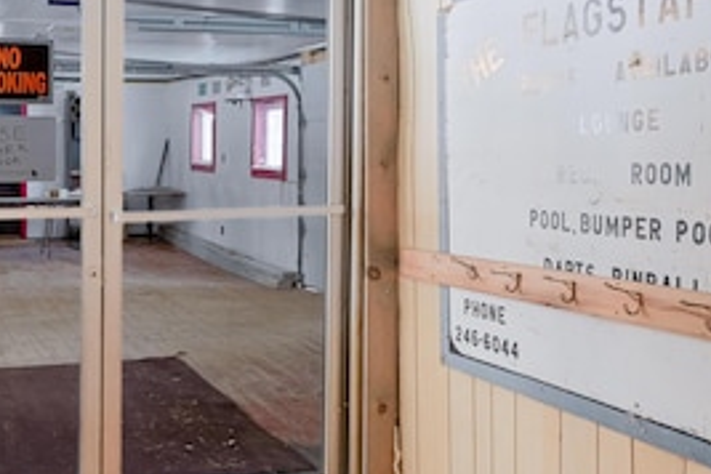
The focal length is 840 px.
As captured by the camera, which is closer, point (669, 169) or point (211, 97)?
point (669, 169)

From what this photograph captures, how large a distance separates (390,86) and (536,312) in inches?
41.0

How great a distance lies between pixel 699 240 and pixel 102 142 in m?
1.79

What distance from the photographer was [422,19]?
10.1 feet

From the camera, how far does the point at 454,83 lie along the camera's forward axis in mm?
2920

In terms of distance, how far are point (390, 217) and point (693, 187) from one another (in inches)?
49.9

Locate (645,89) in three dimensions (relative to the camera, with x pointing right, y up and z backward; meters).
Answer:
(0.69, 0.37, -2.27)

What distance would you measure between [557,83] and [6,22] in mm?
6427

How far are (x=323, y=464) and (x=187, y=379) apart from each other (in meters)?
1.88

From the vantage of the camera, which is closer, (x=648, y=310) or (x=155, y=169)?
(x=648, y=310)

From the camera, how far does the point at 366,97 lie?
10.5 feet

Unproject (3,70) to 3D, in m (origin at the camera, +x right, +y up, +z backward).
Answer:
(-1.24, 0.59, -2.76)

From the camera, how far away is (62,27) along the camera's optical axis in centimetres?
764

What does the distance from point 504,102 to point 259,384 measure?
9.32ft

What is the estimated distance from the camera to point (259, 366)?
17.9 ft

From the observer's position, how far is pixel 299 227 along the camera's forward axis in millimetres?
8340

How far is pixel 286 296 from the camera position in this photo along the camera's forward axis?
800 centimetres

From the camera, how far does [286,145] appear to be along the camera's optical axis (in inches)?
328

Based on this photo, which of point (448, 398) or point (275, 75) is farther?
point (275, 75)

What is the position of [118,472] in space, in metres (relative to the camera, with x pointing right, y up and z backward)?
(-0.84, -0.84, -2.93)

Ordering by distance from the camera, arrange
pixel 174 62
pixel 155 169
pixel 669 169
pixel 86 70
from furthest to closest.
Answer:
pixel 155 169
pixel 174 62
pixel 86 70
pixel 669 169

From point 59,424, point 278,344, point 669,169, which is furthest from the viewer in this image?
point 278,344

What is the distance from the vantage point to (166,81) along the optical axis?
1168 centimetres
